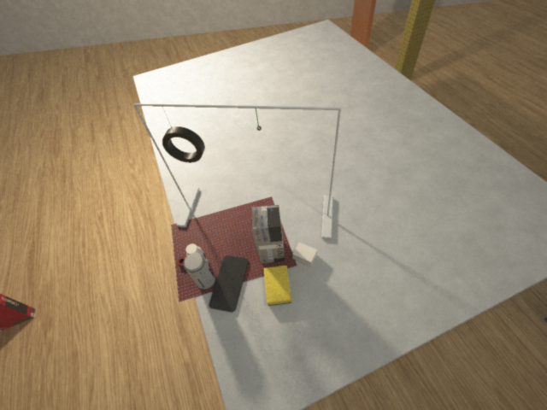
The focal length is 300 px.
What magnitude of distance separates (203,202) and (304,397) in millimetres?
650

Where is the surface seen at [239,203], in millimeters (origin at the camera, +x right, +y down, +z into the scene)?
(-115, -4, 1027)

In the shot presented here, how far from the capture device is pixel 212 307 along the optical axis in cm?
81.5

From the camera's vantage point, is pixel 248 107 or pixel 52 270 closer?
pixel 248 107

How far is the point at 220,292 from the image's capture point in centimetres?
83.8

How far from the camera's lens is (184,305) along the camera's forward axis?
1.66 m

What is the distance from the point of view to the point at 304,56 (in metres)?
1.55

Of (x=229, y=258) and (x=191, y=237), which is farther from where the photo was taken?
(x=191, y=237)

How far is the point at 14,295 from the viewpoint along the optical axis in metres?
1.78

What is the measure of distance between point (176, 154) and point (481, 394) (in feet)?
5.24

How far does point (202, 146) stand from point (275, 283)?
41.5 cm

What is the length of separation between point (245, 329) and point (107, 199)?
5.957 feet

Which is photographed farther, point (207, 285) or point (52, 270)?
point (52, 270)

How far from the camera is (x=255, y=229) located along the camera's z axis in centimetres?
73.5

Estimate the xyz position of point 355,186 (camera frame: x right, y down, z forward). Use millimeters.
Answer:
(281, -63, 1029)

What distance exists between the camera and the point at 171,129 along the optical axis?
30.27 inches

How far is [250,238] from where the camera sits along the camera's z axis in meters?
0.94

